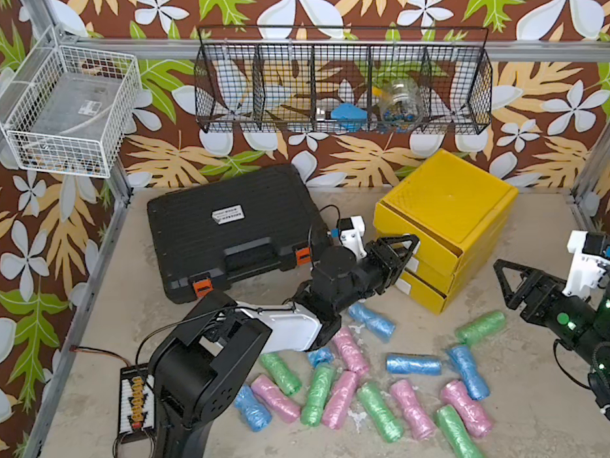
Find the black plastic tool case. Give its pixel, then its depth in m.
(210, 237), 1.057 m
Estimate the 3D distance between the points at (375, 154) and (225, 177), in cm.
39.0
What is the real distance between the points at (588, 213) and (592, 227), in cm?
4.9
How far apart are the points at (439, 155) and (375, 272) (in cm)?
32.6
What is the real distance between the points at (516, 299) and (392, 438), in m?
0.35
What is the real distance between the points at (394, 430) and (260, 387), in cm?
25.2
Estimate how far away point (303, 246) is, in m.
1.03
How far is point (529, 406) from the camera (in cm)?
88.8
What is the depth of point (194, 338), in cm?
54.7
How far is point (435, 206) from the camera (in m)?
0.90
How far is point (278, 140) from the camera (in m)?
1.15
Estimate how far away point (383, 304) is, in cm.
101.6
